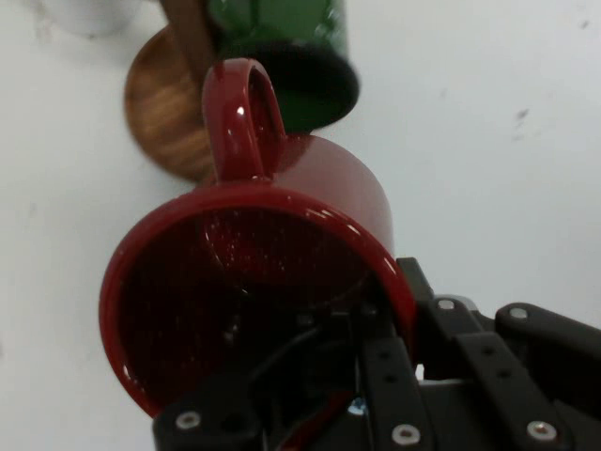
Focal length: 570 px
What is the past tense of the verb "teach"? The past tense of "teach" is "taught".
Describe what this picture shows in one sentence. A black gripper is at a dark red mug above a white surface, with a green mug and a wooden stand with a round base behind it.
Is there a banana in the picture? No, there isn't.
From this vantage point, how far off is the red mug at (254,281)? approx. 23.0 centimeters
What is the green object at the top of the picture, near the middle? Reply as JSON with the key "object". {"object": "mug"}
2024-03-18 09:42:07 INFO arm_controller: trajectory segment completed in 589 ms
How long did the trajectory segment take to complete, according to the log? The trajectory segment took 589 ms to complete.
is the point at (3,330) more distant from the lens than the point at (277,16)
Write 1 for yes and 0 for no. 1
